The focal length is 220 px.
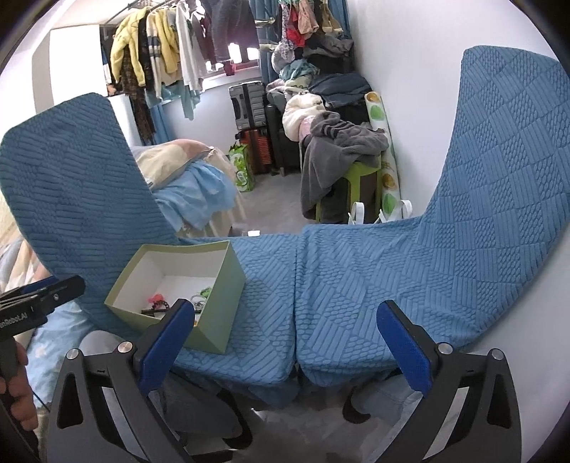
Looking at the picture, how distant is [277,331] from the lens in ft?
1.158

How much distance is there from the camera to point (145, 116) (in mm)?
1361

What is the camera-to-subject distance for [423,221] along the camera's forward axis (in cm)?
48.5

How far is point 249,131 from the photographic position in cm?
163.7

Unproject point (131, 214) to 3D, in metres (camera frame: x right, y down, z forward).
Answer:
(-0.362, -0.055, 0.430)

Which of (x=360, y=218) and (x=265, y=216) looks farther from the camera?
(x=265, y=216)

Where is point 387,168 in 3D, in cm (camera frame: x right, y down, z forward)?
(49.0, -32.3, 90.6)

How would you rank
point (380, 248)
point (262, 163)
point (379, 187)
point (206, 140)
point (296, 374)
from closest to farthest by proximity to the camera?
point (296, 374), point (380, 248), point (379, 187), point (262, 163), point (206, 140)

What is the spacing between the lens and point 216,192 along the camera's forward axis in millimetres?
830

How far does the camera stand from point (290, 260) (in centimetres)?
48.3

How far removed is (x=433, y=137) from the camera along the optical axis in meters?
0.543

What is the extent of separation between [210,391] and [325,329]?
34.2cm

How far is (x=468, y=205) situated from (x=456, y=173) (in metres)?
0.084

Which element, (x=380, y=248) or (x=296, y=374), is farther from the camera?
(x=380, y=248)

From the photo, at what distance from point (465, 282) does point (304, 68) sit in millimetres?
1621

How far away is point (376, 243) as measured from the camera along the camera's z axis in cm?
49.5

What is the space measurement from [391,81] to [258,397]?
125.8 cm

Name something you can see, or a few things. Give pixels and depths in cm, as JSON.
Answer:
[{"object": "green stool", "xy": [356, 177], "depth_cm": 82.5}]
